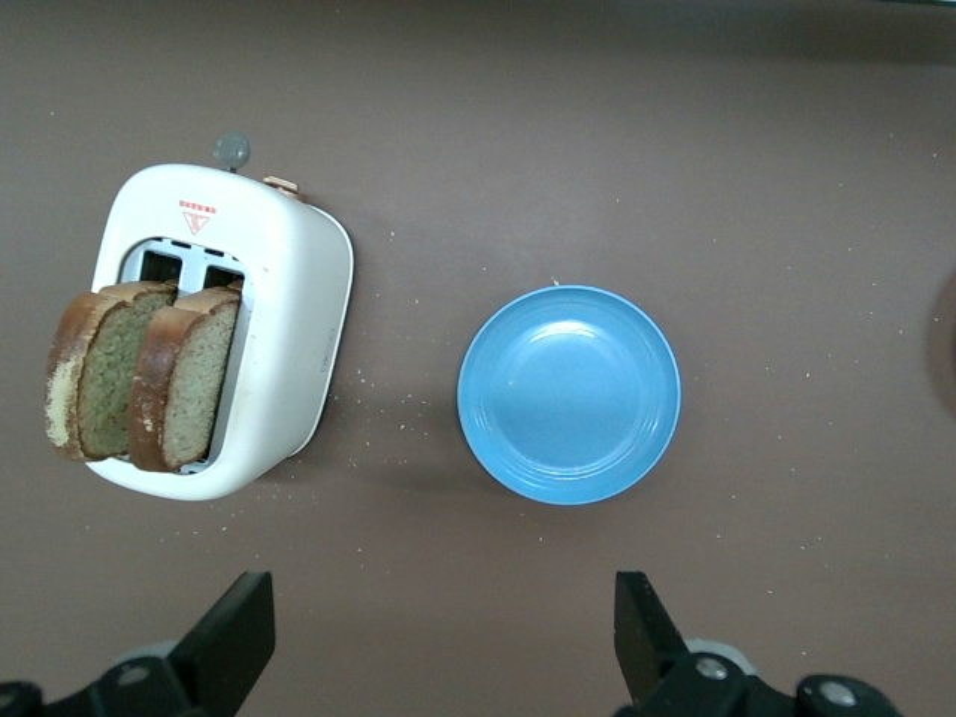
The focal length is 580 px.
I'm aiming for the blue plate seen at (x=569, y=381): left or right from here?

Right.

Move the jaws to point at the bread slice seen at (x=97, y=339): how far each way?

7.9 inches left; 2.5 inches up.

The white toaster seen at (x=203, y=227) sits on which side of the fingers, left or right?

Left.

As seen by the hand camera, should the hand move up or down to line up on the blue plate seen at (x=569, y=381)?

Up.

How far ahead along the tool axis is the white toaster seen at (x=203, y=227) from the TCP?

Roughly 8.4 inches.

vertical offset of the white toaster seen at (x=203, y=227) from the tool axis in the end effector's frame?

5.2 inches up.

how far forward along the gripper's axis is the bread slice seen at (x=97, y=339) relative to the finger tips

Roughly 6.1 inches.

